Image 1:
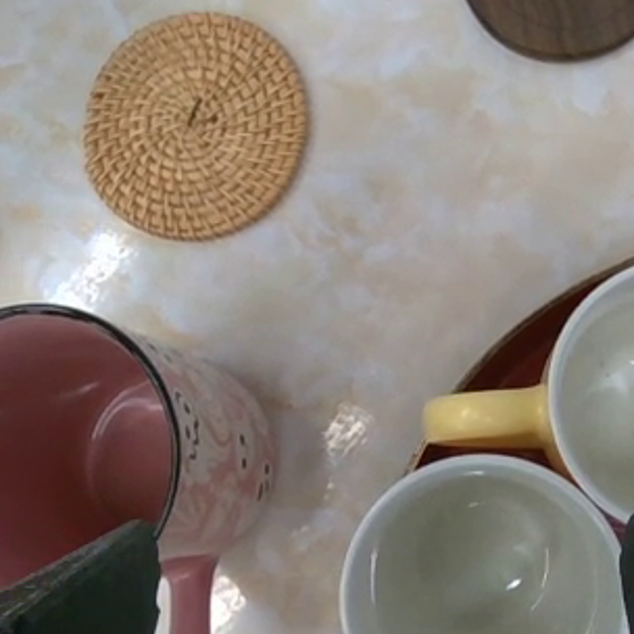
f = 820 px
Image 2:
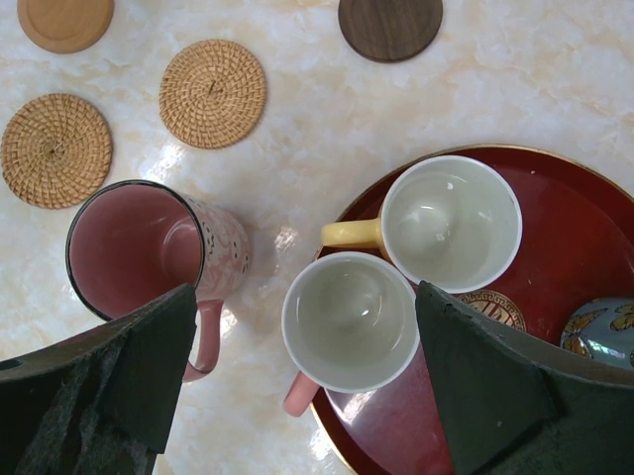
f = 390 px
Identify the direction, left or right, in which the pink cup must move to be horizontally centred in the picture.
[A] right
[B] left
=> A
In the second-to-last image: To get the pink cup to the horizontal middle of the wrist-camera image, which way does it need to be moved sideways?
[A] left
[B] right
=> B
